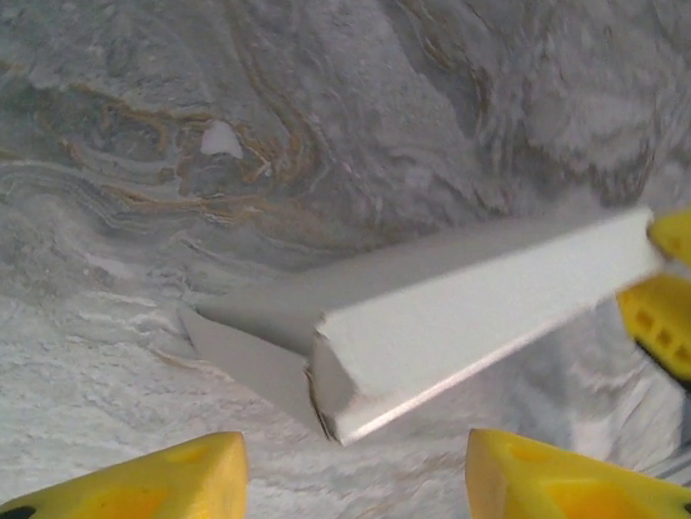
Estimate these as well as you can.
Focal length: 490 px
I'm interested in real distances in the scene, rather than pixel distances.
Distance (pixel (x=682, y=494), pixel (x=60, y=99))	24.2 cm
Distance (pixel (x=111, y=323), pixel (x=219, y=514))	17.4 cm
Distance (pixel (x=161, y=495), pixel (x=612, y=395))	52.5 cm
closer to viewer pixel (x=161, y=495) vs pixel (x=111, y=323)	pixel (x=161, y=495)
